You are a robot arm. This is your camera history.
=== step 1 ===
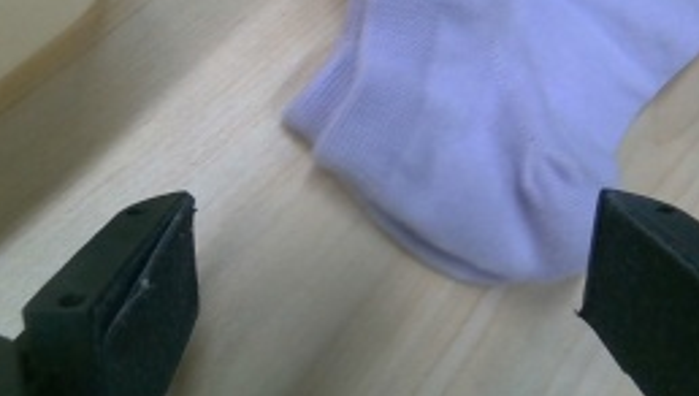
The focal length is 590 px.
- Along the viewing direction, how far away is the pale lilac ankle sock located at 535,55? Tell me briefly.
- That's 0.154 m.
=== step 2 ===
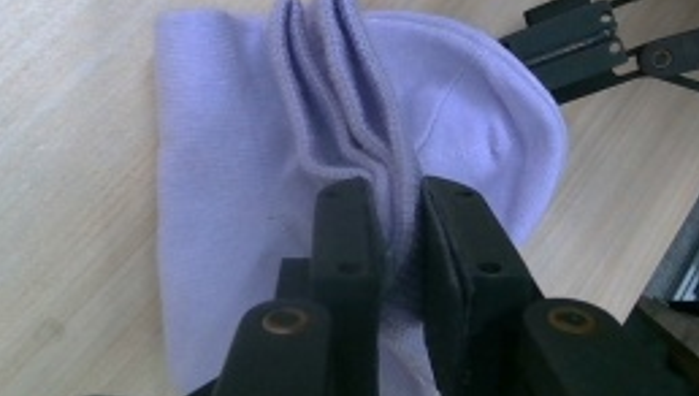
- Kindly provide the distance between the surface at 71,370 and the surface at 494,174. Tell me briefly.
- About 0.116 m, straight-line.
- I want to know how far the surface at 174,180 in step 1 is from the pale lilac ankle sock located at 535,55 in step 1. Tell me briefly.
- It comes to 0.096 m.
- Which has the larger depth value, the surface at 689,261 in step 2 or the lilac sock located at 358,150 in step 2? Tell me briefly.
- The surface at 689,261 in step 2, it's more distant.
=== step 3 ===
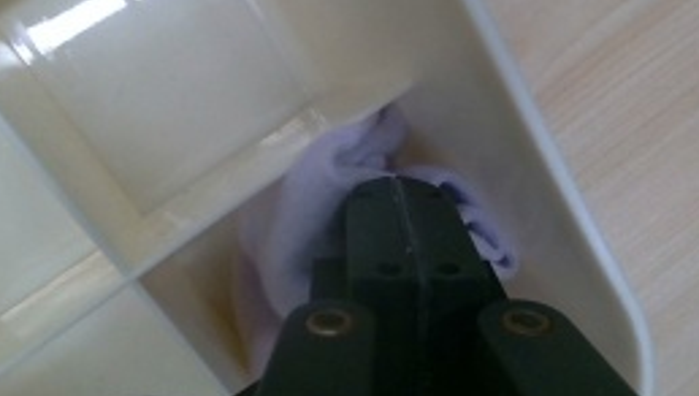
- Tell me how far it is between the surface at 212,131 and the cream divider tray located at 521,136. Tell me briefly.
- Approximately 0.081 m.
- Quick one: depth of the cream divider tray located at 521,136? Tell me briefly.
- Roughly 0.080 m from the viewpoint.
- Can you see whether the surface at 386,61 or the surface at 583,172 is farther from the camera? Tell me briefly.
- Looks like the surface at 583,172.
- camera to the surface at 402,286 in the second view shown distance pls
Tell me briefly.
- Its depth is about 0.101 m.
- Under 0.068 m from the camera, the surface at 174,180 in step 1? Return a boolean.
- False
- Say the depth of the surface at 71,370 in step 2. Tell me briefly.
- It's about 0.137 m away.
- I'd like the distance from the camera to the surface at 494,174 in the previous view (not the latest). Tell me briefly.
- I'd say 0.158 m.
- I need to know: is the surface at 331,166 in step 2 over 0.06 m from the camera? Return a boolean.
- True
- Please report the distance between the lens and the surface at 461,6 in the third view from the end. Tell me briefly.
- 0.137 m, roughly.
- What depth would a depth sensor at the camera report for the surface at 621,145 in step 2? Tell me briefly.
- Roughly 0.214 m from the viewpoint.
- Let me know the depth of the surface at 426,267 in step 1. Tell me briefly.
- Its depth is about 0.136 m.
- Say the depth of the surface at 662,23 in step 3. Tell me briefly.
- It's roughly 0.175 m from the lens.
